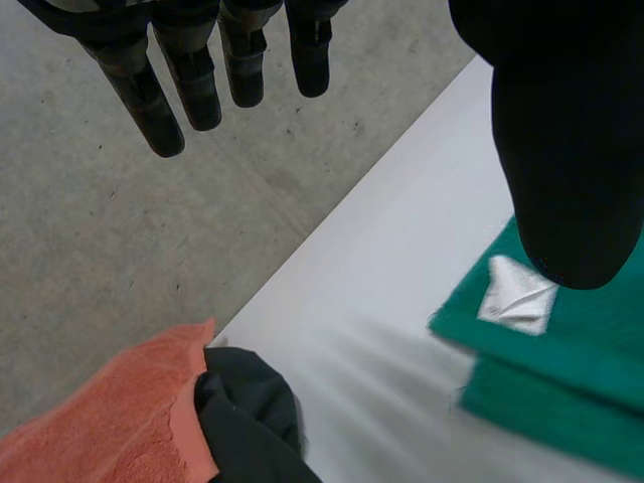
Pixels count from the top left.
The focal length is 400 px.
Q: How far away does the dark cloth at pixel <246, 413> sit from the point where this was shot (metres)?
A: Approx. 0.257 metres
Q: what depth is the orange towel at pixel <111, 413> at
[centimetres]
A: Approx. 31.5 centimetres
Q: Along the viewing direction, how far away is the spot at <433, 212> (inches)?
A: Approx. 17.2 inches
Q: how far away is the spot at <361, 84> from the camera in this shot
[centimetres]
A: Approx. 72.4 centimetres
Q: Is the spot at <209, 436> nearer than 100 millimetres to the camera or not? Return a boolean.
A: False
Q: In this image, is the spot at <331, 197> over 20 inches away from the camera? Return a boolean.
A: True
